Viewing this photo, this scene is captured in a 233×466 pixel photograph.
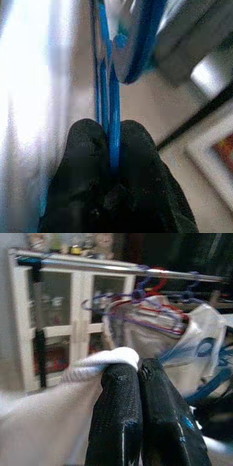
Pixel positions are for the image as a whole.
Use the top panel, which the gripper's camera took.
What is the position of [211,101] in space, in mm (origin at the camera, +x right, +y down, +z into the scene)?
(180, -29, 512)

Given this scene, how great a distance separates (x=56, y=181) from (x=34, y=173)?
0.023 meters

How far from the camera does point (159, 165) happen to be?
0.240ft

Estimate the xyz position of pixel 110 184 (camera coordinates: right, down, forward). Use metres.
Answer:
(-0.002, 0.018, 0.067)

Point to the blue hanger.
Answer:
(106, 100)

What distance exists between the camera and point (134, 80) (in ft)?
0.220

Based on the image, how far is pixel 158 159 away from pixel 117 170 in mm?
13

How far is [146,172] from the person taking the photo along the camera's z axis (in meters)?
0.068

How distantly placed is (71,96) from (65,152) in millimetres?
59

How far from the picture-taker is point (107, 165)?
0.228 ft

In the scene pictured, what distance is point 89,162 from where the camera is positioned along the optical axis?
68mm

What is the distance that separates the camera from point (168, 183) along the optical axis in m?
0.068

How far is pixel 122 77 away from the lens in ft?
0.210

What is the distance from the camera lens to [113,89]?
0.280 ft
